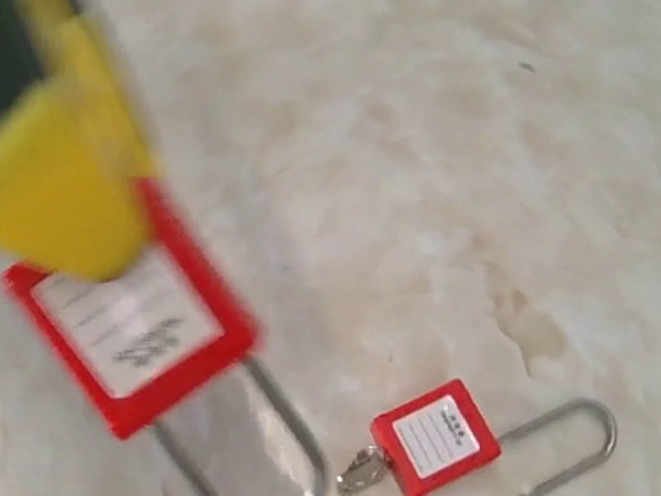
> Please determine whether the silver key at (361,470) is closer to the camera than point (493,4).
Yes
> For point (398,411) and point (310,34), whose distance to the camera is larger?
Point (310,34)
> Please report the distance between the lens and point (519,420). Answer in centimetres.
32.9 cm
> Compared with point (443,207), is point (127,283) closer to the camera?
Yes
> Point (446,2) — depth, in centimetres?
44.3 cm
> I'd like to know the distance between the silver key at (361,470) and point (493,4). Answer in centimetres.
29.4 cm
